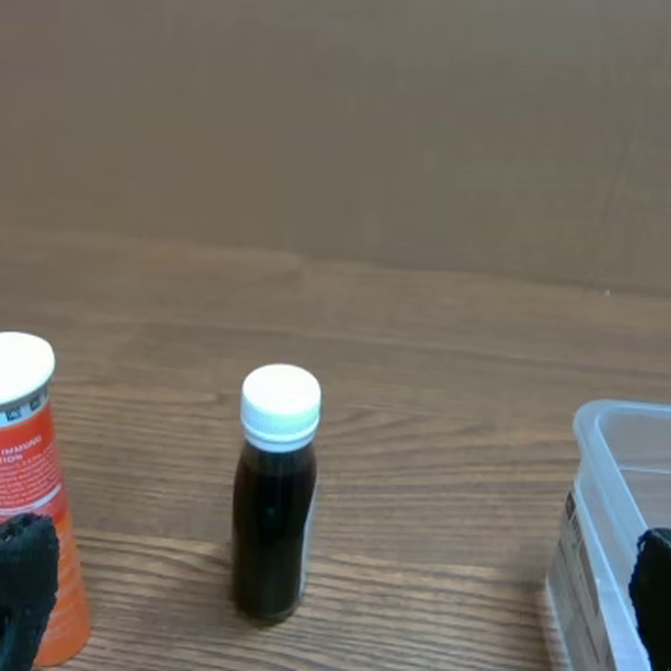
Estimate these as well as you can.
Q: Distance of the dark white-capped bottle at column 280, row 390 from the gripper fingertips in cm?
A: 13.1 cm
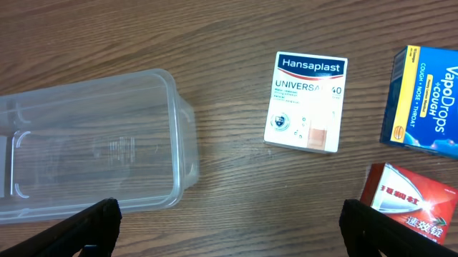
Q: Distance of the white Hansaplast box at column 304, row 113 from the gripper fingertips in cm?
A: 19.1 cm
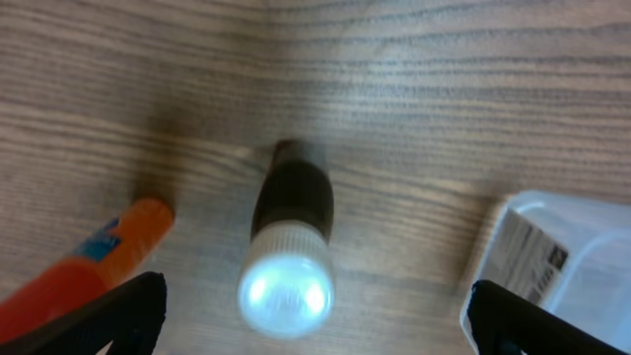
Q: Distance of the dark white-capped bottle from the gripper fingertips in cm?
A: 1.2 cm
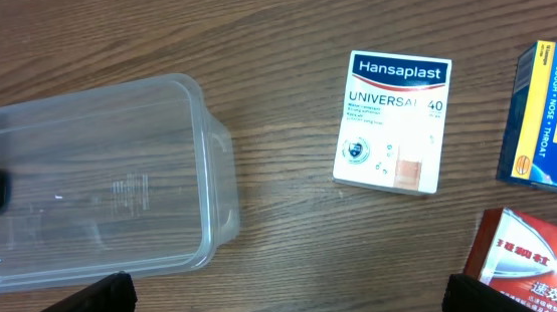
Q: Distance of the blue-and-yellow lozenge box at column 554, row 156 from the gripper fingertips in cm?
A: 25.4 cm
